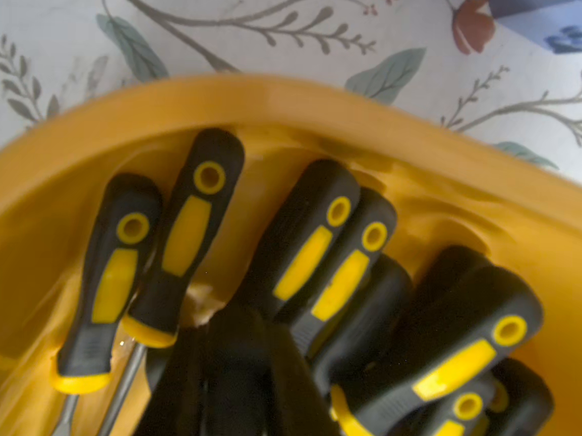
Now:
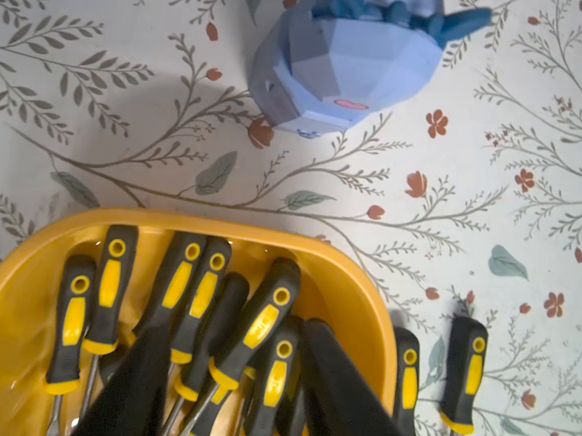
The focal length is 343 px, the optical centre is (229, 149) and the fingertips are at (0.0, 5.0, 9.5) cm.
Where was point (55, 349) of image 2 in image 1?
[76, 325]
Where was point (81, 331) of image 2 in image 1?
[123, 304]
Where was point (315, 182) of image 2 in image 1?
[536, 132]
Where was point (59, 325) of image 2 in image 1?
[88, 289]
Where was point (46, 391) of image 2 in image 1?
[54, 384]
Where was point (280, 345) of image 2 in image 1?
[463, 399]
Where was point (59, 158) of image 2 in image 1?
out of view
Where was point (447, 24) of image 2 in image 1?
out of view
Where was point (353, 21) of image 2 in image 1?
out of view
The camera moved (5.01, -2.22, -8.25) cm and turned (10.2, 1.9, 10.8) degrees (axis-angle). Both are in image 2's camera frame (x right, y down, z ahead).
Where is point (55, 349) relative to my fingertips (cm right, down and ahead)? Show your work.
Same point in image 1: (76, 325)
Lens distortion: small
Without the rotation = (76, 325) rotated by (-10.2, -1.9, -10.8) degrees = (89, 446)
Shift in y = 446 − 349 = 97 px
Pixels from centre = 446 − 149 = 297 px
Depth = (focal length × move down − pixels from centre × move ahead) ÷ shift = (343 × (-2.22) − 297 × (-8.25)) ÷ 97 = (-761.46 − (-2450.25)) ÷ 97 = 1688.79 ÷ 97 = 17.4 cm
Right of the camera ≈ -8.9 cm
Down from the camera ≈ 9.6 cm
From the fingertips = (right, down, depth) − fingertips = (-8.9, 9.6, 17.4) − (0.0, 5.0, 9.5) = (-8.9, 4.6, 7.9) cm
Between the fingers? no
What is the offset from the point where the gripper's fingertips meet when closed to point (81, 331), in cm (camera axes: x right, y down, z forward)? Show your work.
Same point in image 1: (123, 304)
Lens distortion: small
Without the rotation = (123, 304) rotated by (-10.2, -1.9, -10.8) degrees = (139, 408)
Shift in y = 408 − 331 = 77 px
Pixels from centre = 408 − 149 = 259 px
Depth = (focal length × move down − pixels from centre × move ahead) ÷ shift = (343 × (-2.22) − 259 × (-8.25)) ÷ 77 = (-761.46 − (-2136.75)) ÷ 77 = 1375.29 ÷ 77 = 17.9 cm
Right of the camera ≈ -7.8 cm
Down from the camera ≈ 8.9 cm
From the fingertips = (right, down, depth) − fingertips = (-7.8, 8.9, 17.9) − (0.0, 5.0, 9.5) = (-7.8, 3.9, 8.4) cm
Between the fingers? no
